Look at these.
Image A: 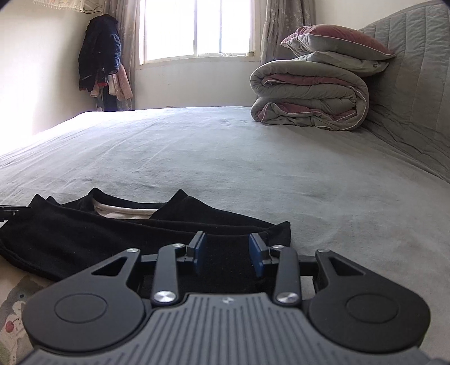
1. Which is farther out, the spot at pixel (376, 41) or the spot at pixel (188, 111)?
the spot at pixel (188, 111)
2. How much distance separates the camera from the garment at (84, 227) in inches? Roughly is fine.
9 inches
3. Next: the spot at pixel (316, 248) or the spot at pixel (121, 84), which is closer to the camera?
the spot at pixel (316, 248)
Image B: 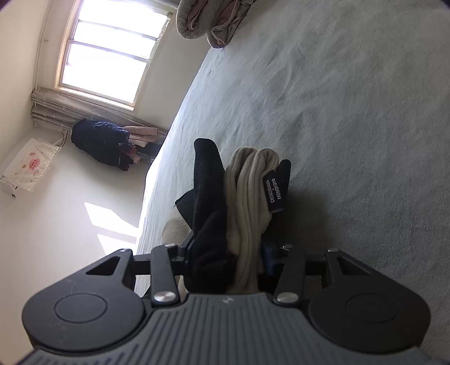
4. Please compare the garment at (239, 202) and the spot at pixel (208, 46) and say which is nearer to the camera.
the garment at (239, 202)
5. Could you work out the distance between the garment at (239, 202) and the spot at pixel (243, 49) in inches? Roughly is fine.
24 inches
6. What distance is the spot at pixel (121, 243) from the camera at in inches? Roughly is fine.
79 inches
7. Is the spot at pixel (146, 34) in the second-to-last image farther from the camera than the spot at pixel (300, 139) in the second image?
yep
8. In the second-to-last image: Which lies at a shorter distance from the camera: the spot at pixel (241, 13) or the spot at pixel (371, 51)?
the spot at pixel (371, 51)
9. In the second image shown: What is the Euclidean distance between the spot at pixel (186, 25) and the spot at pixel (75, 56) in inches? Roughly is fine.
94 inches
